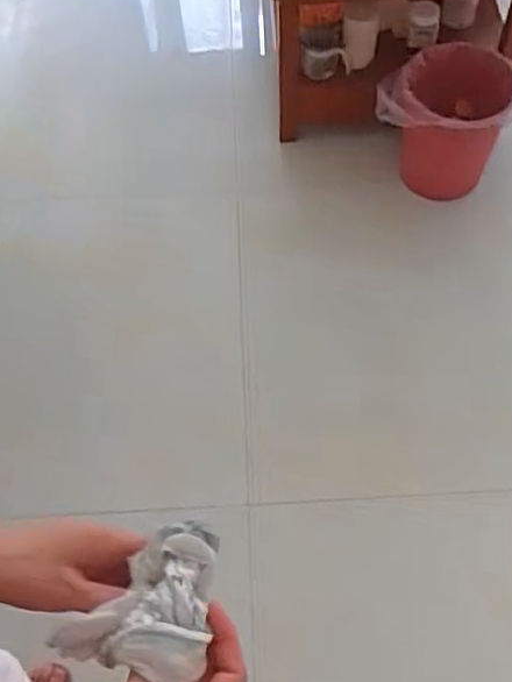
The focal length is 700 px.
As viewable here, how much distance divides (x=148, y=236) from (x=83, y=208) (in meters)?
0.180

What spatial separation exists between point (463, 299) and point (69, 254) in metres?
1.039

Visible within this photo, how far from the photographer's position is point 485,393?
194.5 cm

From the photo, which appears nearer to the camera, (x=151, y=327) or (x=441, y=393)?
(x=151, y=327)

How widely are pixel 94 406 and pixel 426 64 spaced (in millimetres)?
1092

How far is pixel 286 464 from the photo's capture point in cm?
161.5

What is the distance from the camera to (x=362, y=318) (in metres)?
2.100

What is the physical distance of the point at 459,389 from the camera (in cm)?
200.7

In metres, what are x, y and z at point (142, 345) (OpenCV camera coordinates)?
(-0.267, 0.010, 1.650)

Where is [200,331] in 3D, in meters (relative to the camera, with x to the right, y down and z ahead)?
(-0.130, -0.023, 1.648)

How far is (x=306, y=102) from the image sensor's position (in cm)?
171.9

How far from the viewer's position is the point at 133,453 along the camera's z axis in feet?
5.353

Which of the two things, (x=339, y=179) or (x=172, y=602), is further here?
(x=339, y=179)

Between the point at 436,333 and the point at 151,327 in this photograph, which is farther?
the point at 436,333

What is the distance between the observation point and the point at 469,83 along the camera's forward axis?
60.96 inches

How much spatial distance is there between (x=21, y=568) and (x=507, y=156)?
1.702 metres

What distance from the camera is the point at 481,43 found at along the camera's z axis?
5.382 ft

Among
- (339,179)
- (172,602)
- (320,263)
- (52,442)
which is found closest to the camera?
(172,602)

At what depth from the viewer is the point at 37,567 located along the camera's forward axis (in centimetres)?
40.7

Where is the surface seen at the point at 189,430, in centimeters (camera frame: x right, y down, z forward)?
(-15.7, 20.9, 164.1)

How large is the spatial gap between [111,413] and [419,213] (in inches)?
35.74

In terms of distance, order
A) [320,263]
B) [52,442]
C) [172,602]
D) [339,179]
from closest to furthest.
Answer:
[172,602] < [52,442] < [339,179] < [320,263]

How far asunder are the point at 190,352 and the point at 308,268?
23.19 inches
